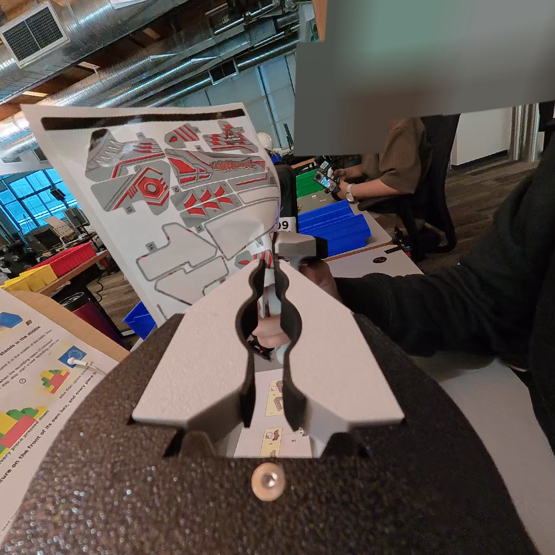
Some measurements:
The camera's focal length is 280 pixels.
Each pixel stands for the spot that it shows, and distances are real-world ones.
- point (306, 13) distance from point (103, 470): 604.8 cm
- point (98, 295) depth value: 369.3 cm
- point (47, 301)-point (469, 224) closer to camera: point (47, 301)
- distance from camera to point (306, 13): 450.1 cm
